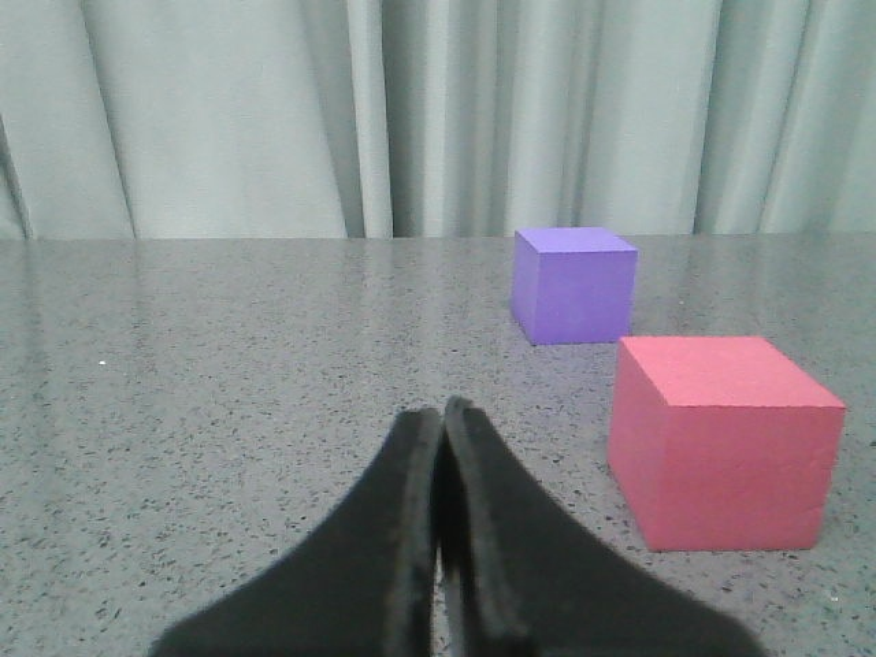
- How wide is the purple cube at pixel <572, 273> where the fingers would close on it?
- Close to 3.2 in.
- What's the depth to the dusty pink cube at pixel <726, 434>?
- It's roughly 8.9 in from the lens.
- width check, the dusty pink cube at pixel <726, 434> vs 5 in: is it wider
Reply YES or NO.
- NO.
